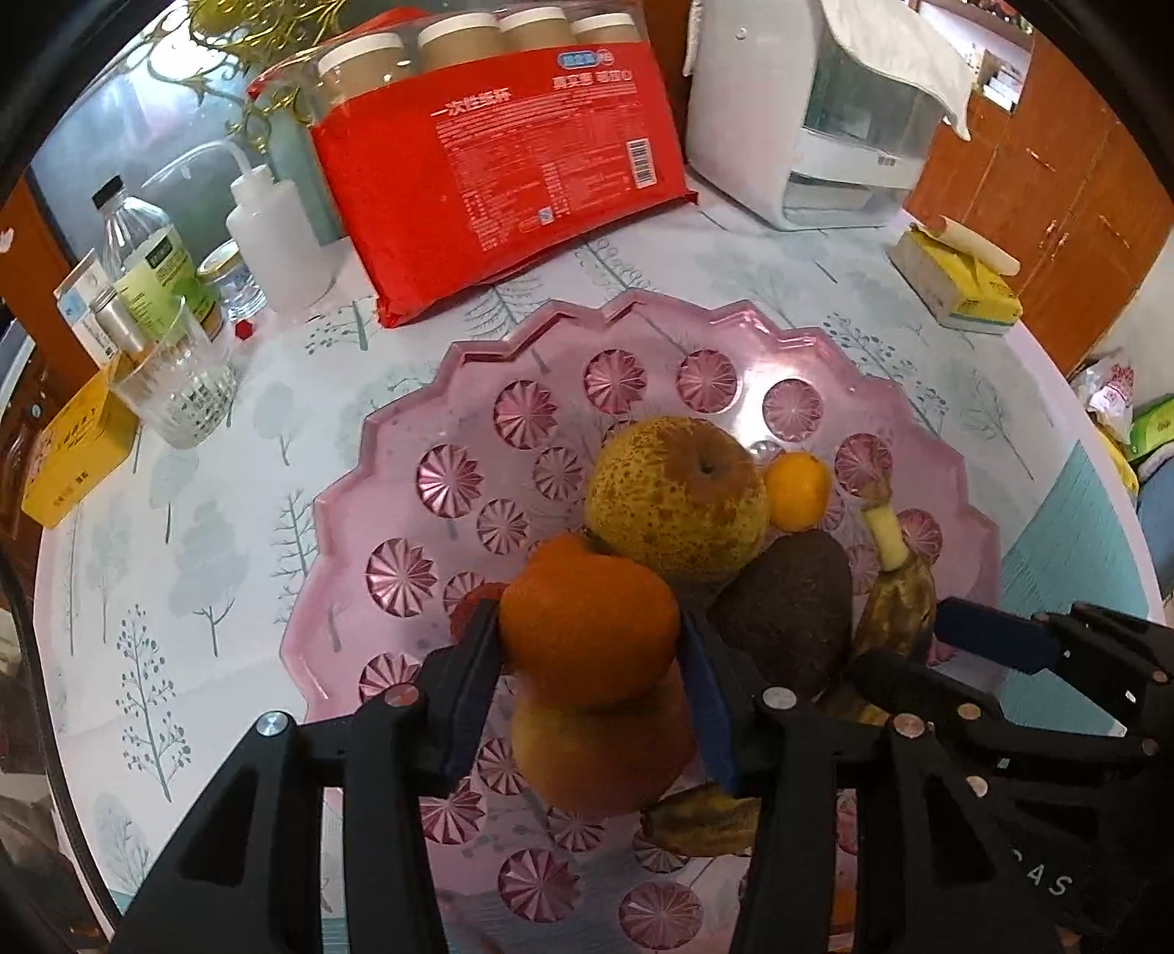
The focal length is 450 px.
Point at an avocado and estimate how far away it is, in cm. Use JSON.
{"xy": [792, 618], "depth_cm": 13.9}
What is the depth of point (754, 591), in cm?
14.8
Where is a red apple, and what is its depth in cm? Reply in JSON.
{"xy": [602, 740], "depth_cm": 11.3}
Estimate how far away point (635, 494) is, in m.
0.15
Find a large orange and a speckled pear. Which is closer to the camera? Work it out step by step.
Large orange: pixel (587, 630), depth ≈ 9.4 cm
Speckled pear: pixel (673, 499), depth ≈ 14.9 cm
Compare the depths: 9.4 < 14.9
Closer to the camera: large orange
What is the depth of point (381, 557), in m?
0.15
